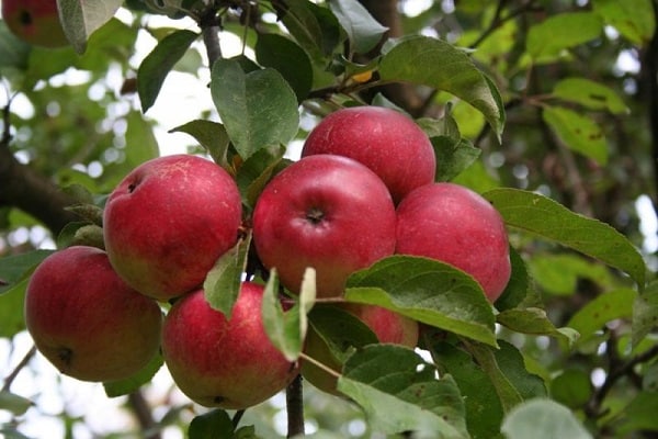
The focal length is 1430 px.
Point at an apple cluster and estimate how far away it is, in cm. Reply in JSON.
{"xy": [292, 235], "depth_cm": 68.0}
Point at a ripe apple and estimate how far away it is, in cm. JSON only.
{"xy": [171, 224], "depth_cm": 68.8}
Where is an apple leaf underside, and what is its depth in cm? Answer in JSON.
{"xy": [568, 229], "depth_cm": 76.6}
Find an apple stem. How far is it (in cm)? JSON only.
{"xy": [319, 364], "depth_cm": 65.5}
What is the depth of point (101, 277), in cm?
74.3
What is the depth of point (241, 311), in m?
0.68
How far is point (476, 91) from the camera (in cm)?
77.3
